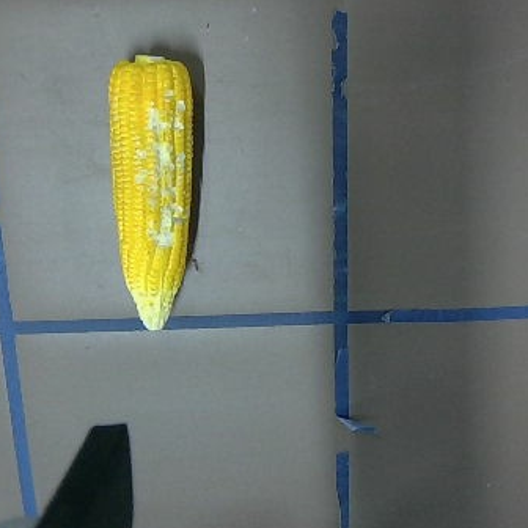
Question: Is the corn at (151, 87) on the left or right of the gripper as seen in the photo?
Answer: left

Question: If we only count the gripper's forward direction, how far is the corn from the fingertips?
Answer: The corn: 284 millimetres.

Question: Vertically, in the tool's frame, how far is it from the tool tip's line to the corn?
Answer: Offset is 80 millimetres up.

